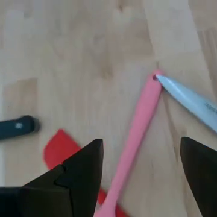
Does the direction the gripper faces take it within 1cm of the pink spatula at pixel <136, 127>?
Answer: no
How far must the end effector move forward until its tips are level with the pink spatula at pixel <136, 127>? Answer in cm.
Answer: 7.0cm
